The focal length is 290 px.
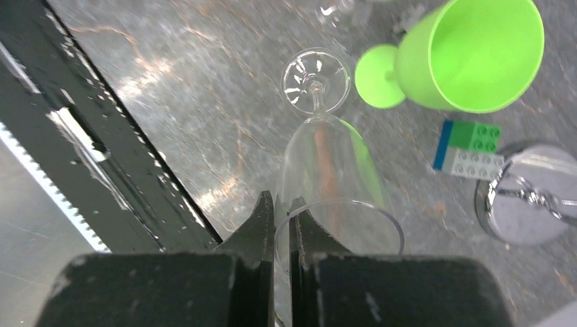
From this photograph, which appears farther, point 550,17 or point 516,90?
point 550,17

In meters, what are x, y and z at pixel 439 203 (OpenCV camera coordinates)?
(0.206, 0.053, 0.397)

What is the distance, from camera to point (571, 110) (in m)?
0.393

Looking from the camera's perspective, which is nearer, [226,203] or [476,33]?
[476,33]

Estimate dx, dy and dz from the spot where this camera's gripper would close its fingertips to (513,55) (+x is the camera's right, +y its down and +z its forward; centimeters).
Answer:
(16.8, -9.7, 6.5)

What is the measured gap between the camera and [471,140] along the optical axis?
328 mm

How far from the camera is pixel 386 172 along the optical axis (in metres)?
0.381

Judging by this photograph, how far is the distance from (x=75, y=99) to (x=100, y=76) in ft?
0.123

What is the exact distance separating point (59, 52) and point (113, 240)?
22.1 cm

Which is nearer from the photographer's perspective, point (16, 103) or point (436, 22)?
point (436, 22)

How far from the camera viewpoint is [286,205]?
12.1 centimetres

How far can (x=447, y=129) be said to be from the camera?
37.1 cm

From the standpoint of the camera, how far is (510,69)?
0.713 ft

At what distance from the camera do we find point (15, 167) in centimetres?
33.3

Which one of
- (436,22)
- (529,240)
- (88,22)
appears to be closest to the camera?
(436,22)

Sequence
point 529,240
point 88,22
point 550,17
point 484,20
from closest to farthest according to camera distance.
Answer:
point 484,20
point 88,22
point 550,17
point 529,240

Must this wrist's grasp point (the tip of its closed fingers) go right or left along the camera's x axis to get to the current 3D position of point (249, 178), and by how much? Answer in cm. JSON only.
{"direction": "left", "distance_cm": 4.5}

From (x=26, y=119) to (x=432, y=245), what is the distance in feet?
1.718

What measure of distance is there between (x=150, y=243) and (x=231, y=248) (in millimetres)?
330

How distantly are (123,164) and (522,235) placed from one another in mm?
522

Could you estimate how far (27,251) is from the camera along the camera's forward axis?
1.149ft

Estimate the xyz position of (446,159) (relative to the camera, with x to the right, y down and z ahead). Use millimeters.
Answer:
(196, -7, 360)

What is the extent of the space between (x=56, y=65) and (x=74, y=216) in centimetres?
17.2

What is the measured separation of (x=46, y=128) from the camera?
327 millimetres

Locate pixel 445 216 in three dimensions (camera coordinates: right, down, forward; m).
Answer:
(0.217, 0.071, 0.401)

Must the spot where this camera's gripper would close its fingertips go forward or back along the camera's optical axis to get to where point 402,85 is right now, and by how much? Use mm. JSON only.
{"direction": "forward", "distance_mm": 98}

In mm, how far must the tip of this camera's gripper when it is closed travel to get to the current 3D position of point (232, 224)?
240
